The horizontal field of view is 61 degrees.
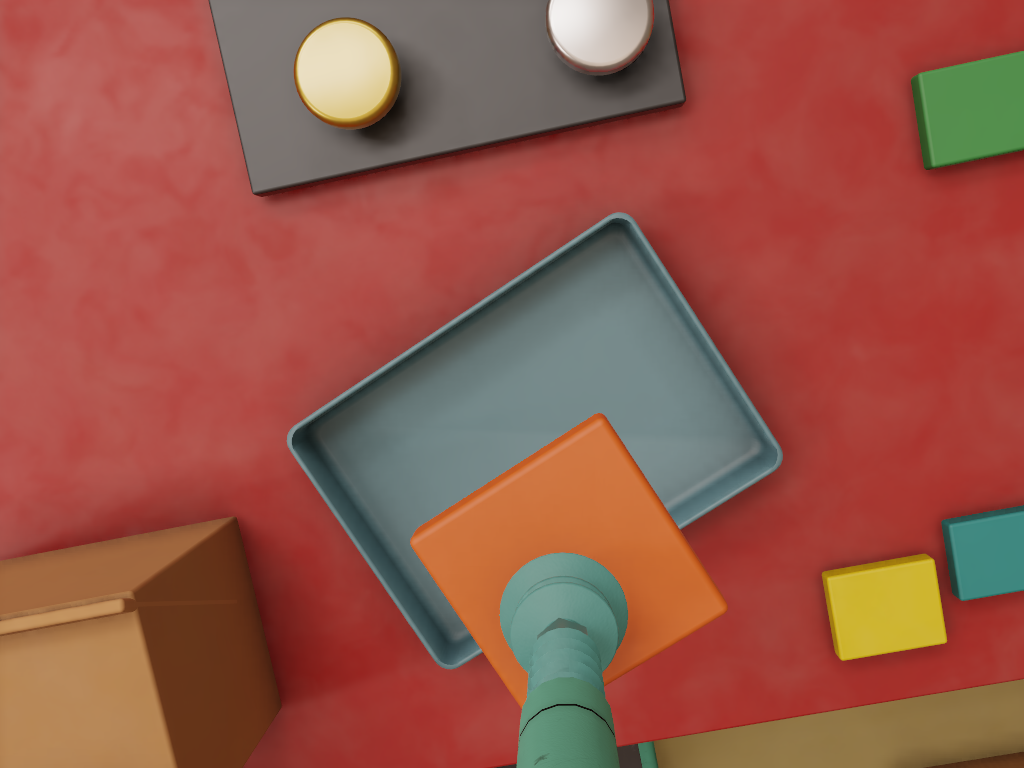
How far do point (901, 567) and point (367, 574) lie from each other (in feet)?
0.992

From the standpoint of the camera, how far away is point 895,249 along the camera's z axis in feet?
1.570

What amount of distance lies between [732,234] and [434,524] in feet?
1.040

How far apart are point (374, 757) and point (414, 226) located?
315 millimetres

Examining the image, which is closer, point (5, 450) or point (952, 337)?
point (952, 337)

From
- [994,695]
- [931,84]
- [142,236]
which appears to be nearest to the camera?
[931,84]

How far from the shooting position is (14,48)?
1.603ft

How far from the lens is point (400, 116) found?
0.469 meters

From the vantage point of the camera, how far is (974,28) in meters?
0.464

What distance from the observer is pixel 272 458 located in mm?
507

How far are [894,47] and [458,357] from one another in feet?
0.945

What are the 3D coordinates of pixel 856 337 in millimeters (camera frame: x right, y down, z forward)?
(191, -26, 485)

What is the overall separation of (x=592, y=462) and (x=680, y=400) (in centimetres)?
28.1

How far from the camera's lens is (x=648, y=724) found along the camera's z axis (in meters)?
0.514

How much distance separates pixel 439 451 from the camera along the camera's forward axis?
0.499 m

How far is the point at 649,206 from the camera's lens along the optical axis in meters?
0.482

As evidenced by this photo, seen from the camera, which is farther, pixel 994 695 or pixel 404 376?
pixel 994 695

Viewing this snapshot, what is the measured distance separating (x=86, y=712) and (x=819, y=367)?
40.5cm

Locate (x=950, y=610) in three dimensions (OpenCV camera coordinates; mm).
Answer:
(250, 129, 499)

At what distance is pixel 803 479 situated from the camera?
49.5 centimetres

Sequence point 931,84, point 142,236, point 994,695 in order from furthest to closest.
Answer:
1. point 994,695
2. point 142,236
3. point 931,84

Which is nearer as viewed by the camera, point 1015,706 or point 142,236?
point 142,236

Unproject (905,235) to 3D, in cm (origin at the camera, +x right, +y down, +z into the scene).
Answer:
(21.5, -8.1, 47.8)
